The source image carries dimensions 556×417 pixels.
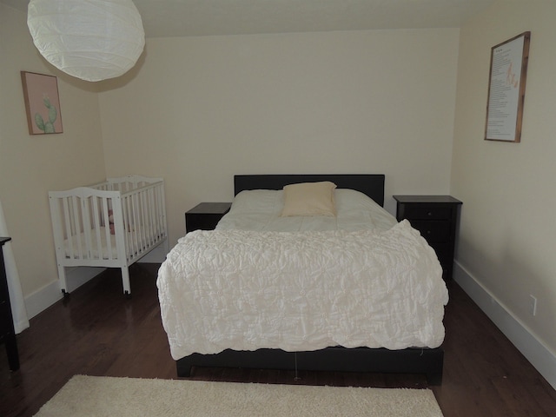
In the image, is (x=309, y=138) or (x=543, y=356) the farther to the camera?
(x=309, y=138)

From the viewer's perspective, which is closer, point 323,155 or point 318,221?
point 318,221

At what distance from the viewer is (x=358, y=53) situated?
3.97 m

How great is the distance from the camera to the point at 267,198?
390 cm

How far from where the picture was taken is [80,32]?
163 centimetres

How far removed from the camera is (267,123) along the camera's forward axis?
13.7ft

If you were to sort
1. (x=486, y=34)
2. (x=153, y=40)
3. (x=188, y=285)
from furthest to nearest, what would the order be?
(x=153, y=40) → (x=486, y=34) → (x=188, y=285)

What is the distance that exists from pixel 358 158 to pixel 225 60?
1.66 m

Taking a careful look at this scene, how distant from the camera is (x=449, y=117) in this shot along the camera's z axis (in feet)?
13.1

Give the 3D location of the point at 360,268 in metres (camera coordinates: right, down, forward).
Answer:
(0.44, 0.32, 2.21)

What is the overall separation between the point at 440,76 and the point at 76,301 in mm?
3913

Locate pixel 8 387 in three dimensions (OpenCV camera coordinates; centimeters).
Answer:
(-155, 103, 236)

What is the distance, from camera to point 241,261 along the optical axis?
228 centimetres

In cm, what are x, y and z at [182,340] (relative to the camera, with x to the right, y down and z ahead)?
(-54, 74, 231)

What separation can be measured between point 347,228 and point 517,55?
5.31 ft

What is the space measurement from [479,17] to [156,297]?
11.8 feet

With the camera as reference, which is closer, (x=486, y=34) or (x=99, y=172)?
(x=486, y=34)

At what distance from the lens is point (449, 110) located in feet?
13.1

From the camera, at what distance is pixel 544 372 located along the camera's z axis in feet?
7.76

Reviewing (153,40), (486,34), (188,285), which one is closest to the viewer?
(188,285)

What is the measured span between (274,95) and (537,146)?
242cm

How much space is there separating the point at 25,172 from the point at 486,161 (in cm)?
363

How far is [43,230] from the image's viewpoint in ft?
11.3
